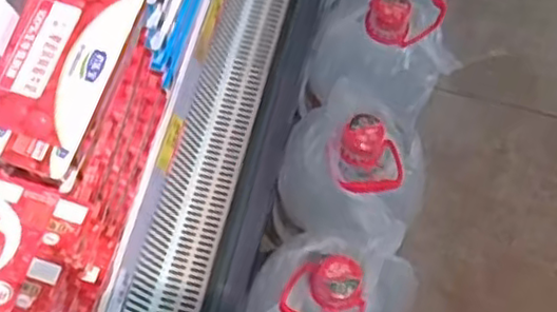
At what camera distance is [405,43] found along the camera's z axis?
1184mm

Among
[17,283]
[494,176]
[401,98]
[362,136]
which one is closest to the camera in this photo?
[17,283]

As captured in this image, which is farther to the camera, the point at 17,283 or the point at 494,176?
the point at 494,176

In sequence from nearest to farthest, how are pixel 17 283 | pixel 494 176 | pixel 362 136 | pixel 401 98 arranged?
pixel 17 283, pixel 362 136, pixel 401 98, pixel 494 176

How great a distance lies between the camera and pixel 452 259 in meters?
1.419

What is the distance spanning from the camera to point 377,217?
3.681 feet

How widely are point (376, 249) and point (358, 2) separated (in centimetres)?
51.3

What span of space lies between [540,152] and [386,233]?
0.573m

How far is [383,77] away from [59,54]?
0.621 m

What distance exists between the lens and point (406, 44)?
46.60 inches

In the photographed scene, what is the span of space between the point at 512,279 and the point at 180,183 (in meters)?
0.704

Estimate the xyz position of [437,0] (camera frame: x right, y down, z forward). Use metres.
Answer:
(0.263, -0.258, 1.175)

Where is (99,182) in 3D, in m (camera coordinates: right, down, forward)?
(-0.202, 0.030, 0.800)

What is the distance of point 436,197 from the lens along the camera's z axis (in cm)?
147.9

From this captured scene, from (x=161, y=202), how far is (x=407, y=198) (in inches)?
15.21

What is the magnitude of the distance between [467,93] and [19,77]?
1.078 meters

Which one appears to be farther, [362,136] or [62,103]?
[362,136]

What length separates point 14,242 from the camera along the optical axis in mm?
675

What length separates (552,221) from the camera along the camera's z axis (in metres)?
1.467

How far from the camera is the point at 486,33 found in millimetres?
1664

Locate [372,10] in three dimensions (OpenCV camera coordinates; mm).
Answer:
(154, -238, 1153)

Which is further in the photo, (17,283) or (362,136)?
(362,136)

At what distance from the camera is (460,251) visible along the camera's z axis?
1.433 metres
